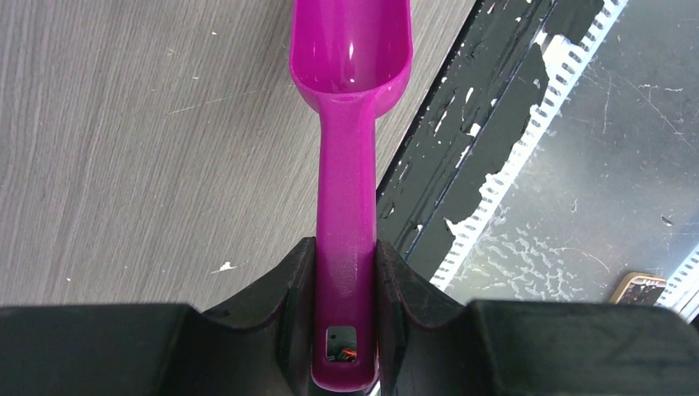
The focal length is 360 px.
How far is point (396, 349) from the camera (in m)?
0.070
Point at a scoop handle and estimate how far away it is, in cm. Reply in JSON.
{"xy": [345, 231], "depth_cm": 13.0}
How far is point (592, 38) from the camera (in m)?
0.324
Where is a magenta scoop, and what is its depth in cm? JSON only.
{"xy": [350, 55], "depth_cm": 19.0}
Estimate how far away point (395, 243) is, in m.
0.366
